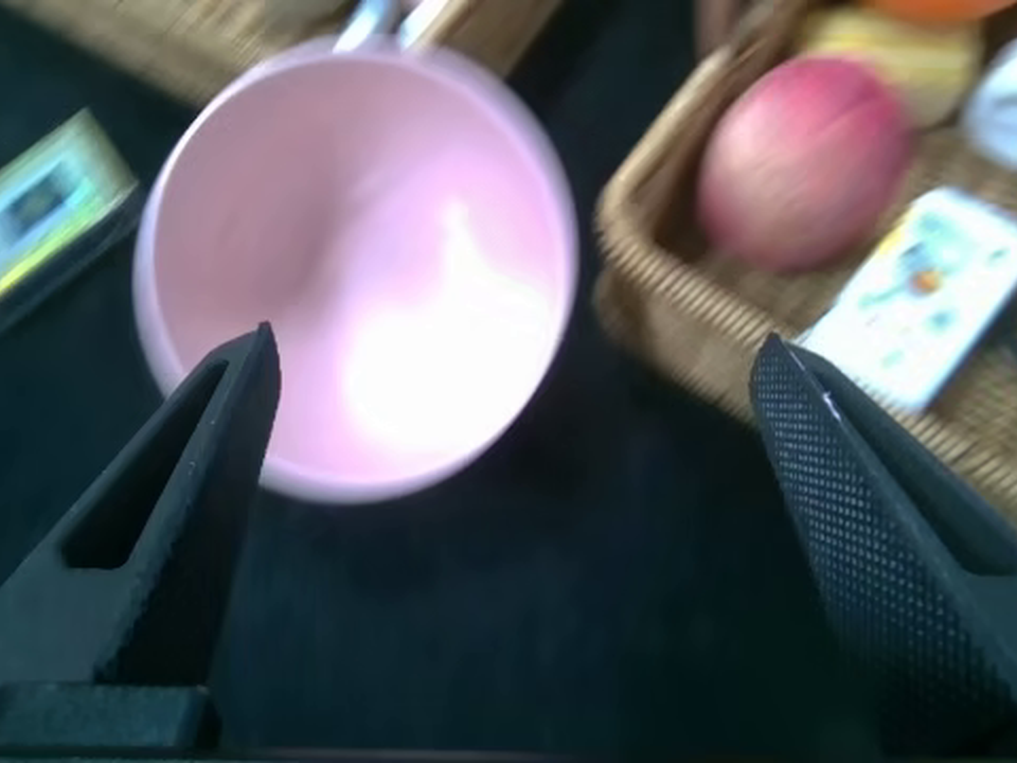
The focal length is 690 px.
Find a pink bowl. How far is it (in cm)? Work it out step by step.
Pixel: (363, 219)
Endpoints: (201, 117), (520, 409)
Size in pixels = √((520 - 201)² + (409 - 117)²) = 432 px
Real size ≈ 15.0 cm
Depth = focal length × real size / size in pixels = 690 × 15.0 / 432 = 24.0 cm
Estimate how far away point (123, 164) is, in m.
0.354
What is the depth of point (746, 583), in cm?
25.4
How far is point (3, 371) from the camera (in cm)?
32.9
